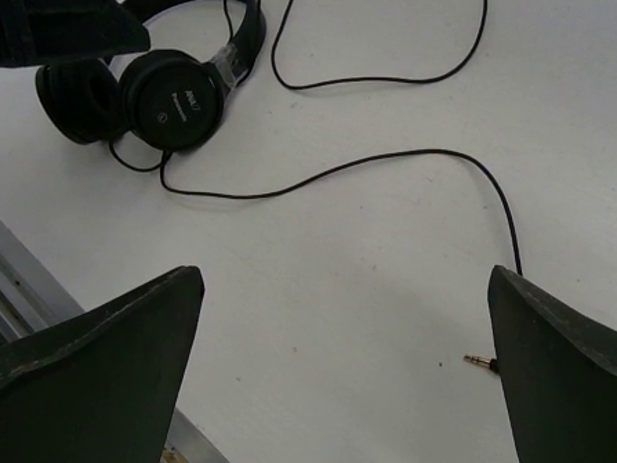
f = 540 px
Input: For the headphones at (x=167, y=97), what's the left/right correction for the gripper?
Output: Left: 13.1 cm
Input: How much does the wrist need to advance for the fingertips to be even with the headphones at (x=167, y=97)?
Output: 21.7 cm
